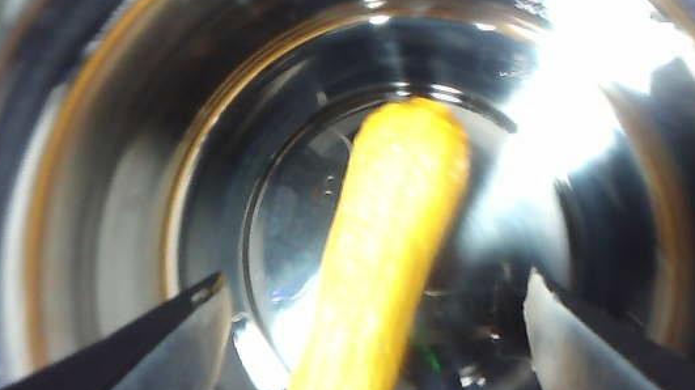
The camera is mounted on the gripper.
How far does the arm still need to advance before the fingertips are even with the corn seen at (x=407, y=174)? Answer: Approx. 6.0 cm.
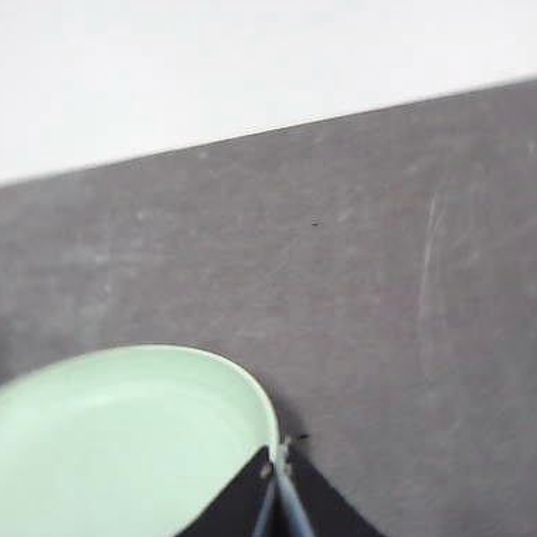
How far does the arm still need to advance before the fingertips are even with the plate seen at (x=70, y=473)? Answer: Approx. 16.1 cm.
